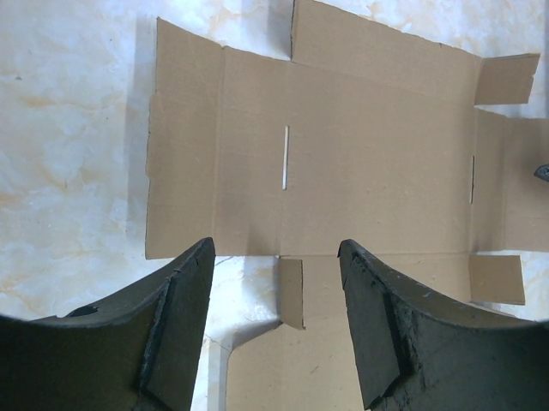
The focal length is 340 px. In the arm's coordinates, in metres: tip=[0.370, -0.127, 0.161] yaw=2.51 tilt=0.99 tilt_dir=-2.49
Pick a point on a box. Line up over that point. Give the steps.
Box: at (358, 139)
Going straight down, the gripper lands at: (216, 239)
Error right in the image: about 0.145 m
Error up in the image: about 0.098 m
Image right, in the arm's axes = (cos(yaw), sin(yaw)) = (cos(2.51), sin(2.51)) = (-0.807, 0.590)
Image up, in the arm's axes = (-sin(yaw), cos(yaw)) = (-0.590, -0.807)
Move = error right * image right + error up * image up = 0.145 * (-0.807, 0.590) + 0.098 * (-0.590, -0.807) = (-0.175, 0.006) m
Target = tip + move = (0.370, -0.127) + (-0.175, 0.006) = (0.195, -0.121) m
Length of the move = sqrt((-0.175)^2 + 0.006^2) = 0.175 m
Lined up already (within 0.02 m)? 0.175 >= 0.02, so no
